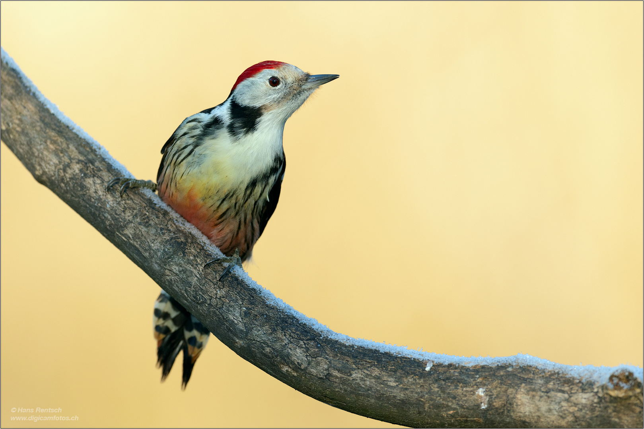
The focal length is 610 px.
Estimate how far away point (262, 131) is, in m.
0.338
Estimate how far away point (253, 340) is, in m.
0.285
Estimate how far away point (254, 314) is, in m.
0.291
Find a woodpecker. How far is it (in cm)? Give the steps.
Pixel: (225, 182)
Edges: (161, 377), (272, 61)
Span in pixels = sqrt((272 - 161)^2 + (377 - 61)^2) = 335 px
True span: about 19.0 cm
Depth = focal length * true span / span in pixels = 610 * 19.0 / 335 = 34.6 cm
